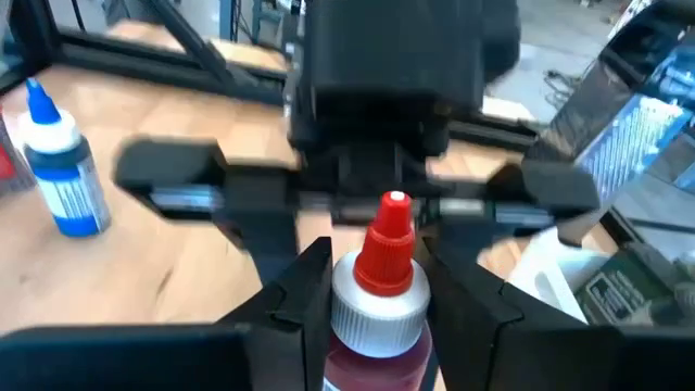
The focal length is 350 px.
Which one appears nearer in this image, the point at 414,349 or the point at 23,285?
the point at 414,349

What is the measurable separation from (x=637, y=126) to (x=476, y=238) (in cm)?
28.6

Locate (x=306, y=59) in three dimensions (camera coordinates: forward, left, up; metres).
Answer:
(0.093, 0.010, 0.035)

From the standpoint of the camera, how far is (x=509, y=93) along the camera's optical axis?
312.3 centimetres

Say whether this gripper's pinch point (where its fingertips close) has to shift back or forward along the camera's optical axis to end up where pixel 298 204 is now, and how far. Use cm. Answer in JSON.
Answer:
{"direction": "forward", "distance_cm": 3.3}

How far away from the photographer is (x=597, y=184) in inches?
13.73

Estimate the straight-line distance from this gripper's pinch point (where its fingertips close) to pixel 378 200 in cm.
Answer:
3.8

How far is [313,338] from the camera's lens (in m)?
0.068

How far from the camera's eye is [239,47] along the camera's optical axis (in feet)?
1.985

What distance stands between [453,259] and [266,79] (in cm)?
47.0

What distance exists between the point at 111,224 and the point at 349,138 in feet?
0.830

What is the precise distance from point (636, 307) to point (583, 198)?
0.207 metres

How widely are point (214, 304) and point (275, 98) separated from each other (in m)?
0.305

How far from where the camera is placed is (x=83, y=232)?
26.9 cm

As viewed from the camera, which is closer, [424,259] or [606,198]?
[424,259]

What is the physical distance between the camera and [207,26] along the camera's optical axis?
283.1cm

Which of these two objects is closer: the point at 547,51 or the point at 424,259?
the point at 424,259

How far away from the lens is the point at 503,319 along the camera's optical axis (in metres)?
0.060

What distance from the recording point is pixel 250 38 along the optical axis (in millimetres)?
2118

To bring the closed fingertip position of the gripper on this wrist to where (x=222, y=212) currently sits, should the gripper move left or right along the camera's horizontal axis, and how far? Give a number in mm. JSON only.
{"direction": "left", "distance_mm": 53}

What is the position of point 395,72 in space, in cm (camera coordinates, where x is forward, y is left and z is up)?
(9.0, -1.3, 3.1)

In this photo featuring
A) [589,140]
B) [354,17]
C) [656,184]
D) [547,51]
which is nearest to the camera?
[354,17]

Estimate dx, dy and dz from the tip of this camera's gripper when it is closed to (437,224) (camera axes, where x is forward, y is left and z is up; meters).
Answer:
(0.018, -0.022, 0.007)

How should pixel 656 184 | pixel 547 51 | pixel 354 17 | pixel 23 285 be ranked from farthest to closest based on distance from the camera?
1. pixel 547 51
2. pixel 656 184
3. pixel 23 285
4. pixel 354 17

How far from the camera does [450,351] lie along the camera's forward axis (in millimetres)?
80

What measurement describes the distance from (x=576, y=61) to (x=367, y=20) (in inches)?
206.38

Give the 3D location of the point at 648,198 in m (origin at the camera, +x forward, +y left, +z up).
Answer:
(2.358, -2.042, -0.031)
